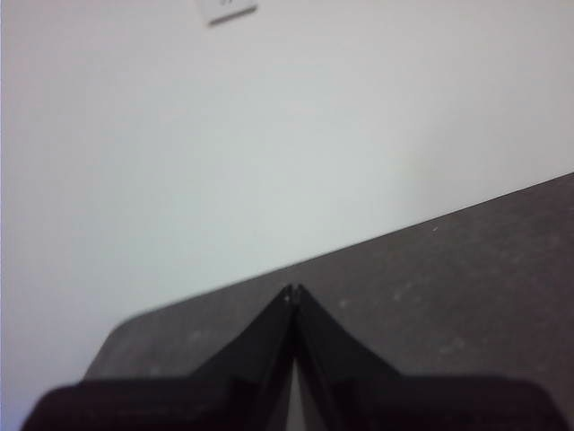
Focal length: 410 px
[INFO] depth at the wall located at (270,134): 29.5 in
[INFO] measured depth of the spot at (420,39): 28.7 in
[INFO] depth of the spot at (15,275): 30.3 in
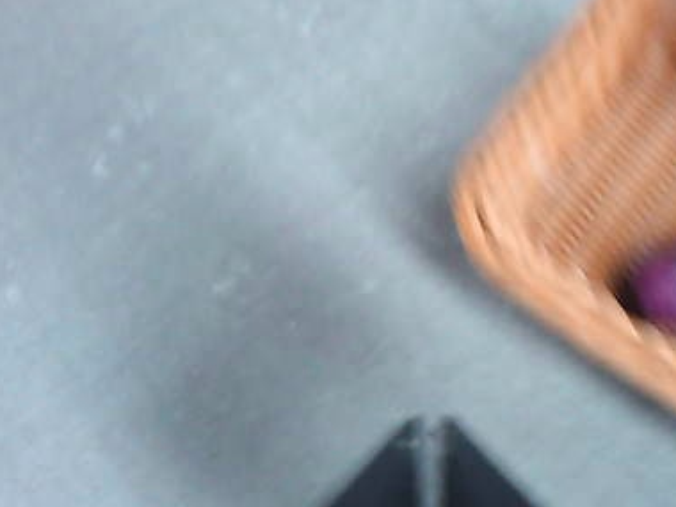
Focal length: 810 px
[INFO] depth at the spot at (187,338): 20.7 in
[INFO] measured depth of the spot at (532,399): 18.3 in
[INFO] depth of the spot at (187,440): 19.5 in
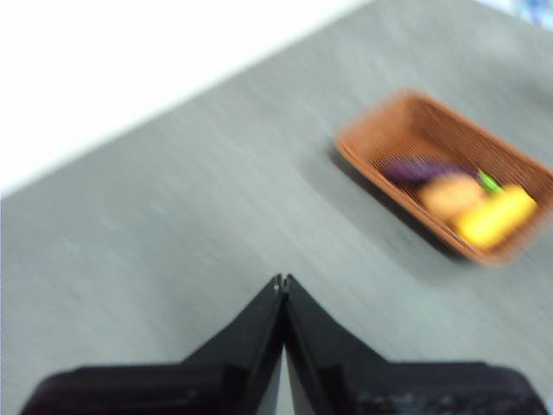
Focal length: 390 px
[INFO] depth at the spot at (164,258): 24.0 in
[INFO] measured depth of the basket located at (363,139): 25.6 in
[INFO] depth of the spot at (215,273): 23.0 in
